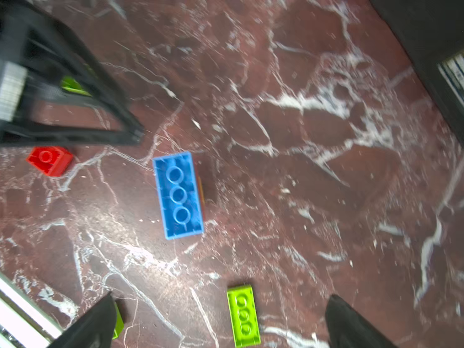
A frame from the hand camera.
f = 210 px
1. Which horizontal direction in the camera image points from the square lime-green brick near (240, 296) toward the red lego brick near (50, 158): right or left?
left
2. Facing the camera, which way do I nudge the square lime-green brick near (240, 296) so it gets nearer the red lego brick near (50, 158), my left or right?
right
